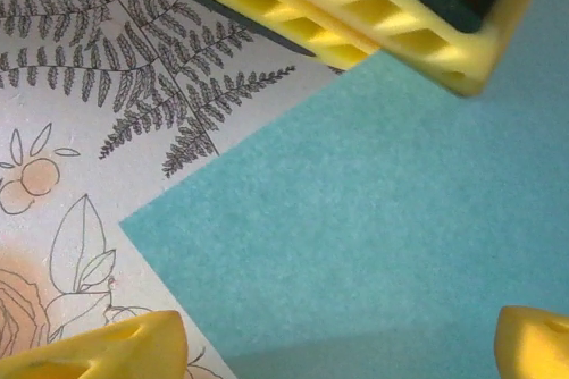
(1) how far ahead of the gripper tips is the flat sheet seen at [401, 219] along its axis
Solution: about 15 mm
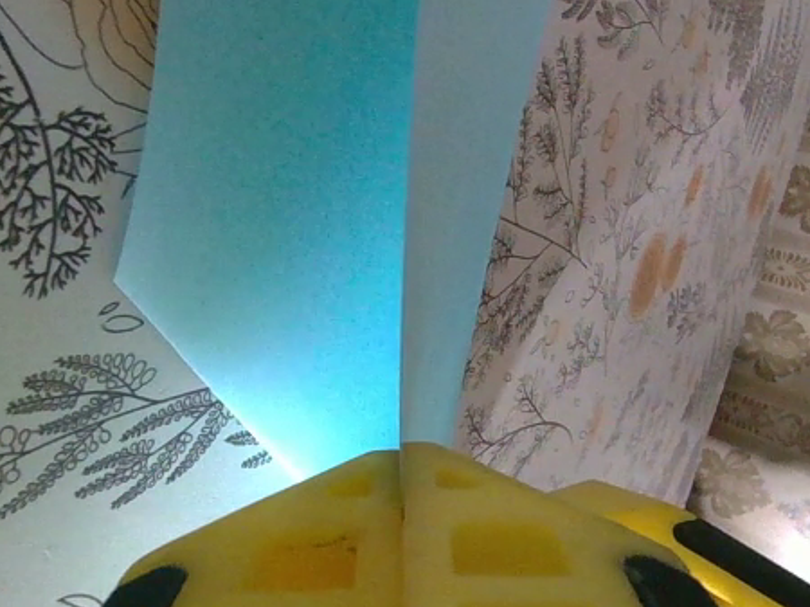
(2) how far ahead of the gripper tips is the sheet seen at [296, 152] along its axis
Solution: about 14 mm
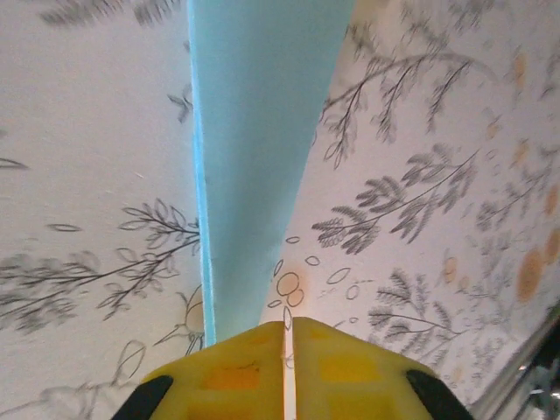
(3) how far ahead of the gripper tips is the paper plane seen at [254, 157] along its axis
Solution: about 28 mm
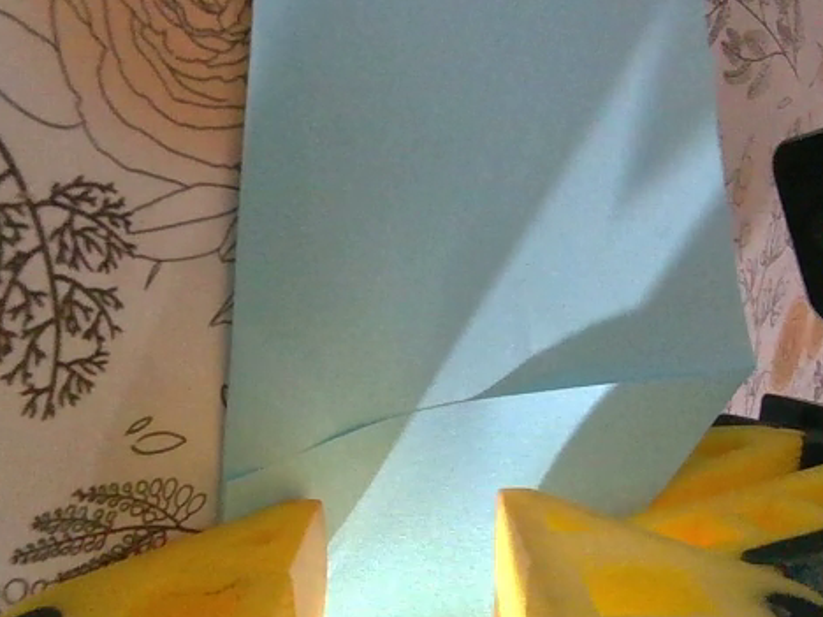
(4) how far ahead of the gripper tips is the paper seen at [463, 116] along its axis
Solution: about 24 mm
